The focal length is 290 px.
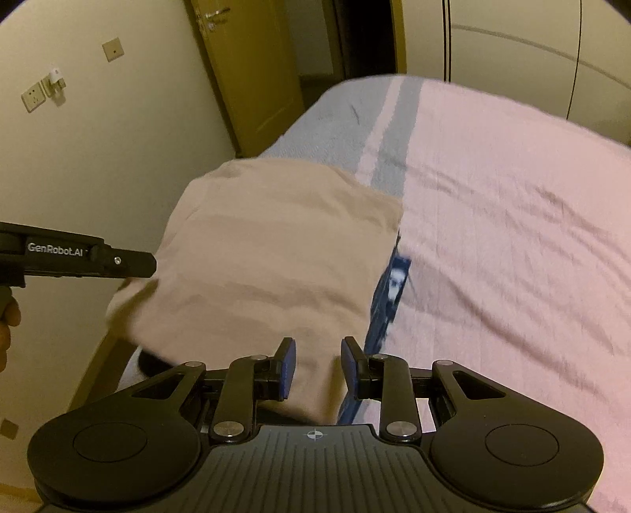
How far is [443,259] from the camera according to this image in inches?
15.73

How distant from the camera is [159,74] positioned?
0.88 m

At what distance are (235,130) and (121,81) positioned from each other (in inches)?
25.15

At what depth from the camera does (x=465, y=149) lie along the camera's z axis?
53.1 cm

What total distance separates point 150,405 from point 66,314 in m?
1.23

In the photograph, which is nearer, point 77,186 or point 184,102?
point 77,186

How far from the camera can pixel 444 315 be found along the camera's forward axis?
360mm

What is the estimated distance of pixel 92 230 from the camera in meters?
0.89

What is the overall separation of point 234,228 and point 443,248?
1.036ft

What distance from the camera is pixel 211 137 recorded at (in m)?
1.26

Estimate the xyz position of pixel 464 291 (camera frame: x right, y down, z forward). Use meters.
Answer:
(0.216, 0.026, 0.365)

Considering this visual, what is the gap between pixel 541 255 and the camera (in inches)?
14.57

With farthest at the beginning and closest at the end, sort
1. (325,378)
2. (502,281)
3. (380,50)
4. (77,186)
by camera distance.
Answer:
(380,50) → (77,186) → (502,281) → (325,378)

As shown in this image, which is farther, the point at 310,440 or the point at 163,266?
the point at 163,266

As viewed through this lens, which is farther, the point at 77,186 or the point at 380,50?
the point at 380,50

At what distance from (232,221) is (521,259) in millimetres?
424

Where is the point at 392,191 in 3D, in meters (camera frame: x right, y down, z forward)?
(0.146, -0.142, 0.487)

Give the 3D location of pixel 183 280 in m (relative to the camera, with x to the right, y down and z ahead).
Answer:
(-0.097, 0.006, 0.212)

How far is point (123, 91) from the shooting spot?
0.78 meters

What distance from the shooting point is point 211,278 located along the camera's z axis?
211 millimetres

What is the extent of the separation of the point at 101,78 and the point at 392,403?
1218 mm

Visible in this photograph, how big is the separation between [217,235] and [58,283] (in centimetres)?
103.7

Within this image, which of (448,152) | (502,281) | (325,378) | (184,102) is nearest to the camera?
(325,378)
